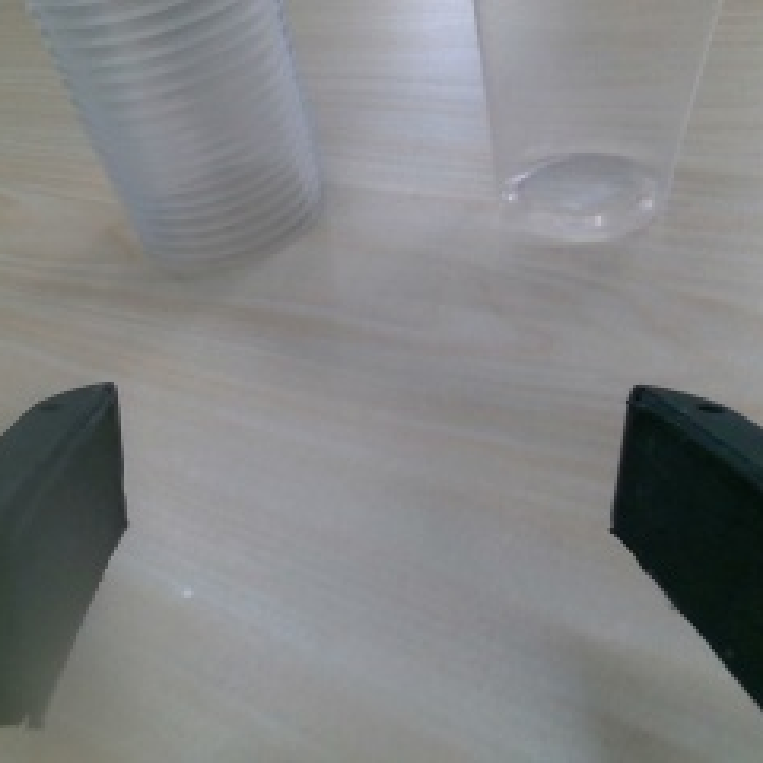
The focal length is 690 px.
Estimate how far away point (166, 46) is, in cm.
17.4
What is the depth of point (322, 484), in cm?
15.9
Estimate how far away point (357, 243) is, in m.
0.22
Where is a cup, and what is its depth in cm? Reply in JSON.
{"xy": [592, 61], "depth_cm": 16.2}
